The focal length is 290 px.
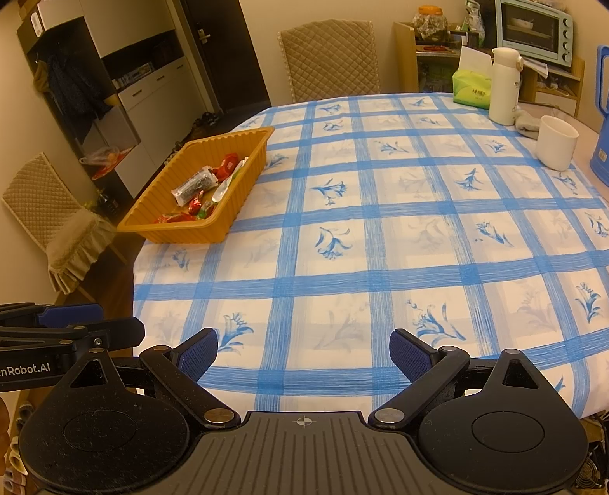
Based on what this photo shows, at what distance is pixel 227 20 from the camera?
2.335 metres

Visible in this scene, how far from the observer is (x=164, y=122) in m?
2.324

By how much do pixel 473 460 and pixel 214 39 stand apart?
3.583 m

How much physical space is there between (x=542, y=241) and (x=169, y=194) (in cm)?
63.5

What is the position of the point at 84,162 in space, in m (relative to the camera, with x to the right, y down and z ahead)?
(-1.759, -0.705, 1.768)

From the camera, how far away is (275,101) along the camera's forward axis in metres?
1.538

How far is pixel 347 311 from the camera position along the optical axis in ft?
1.005

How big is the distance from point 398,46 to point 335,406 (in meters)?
1.495

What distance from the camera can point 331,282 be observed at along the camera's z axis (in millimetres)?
336

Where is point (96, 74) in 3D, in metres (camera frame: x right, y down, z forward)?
(-1.613, -1.384, 1.529)

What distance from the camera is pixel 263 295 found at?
0.344 meters

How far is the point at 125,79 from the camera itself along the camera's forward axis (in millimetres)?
1974

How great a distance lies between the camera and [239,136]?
540 millimetres

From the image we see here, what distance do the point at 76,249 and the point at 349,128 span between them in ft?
5.354

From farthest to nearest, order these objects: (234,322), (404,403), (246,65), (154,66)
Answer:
1. (246,65)
2. (154,66)
3. (234,322)
4. (404,403)

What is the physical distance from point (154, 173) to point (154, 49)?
1.418 m

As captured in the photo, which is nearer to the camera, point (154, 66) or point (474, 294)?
point (474, 294)

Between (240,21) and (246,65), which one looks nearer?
(240,21)

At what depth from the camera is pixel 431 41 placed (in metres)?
0.985

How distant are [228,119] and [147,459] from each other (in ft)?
11.160

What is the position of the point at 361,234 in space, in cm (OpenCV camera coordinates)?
(7.4, -1.7, 37.6)

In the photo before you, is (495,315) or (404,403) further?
(495,315)

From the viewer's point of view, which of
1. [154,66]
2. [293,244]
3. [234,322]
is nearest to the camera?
[234,322]
